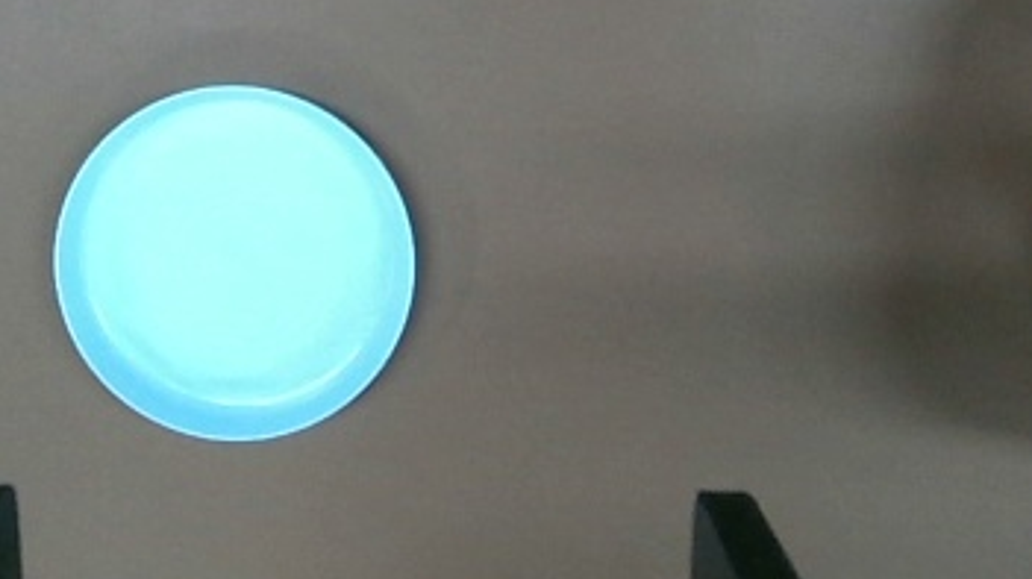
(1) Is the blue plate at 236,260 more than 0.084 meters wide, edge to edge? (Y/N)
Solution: Y
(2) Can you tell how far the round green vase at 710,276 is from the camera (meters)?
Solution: The camera can't see the round green vase from here.
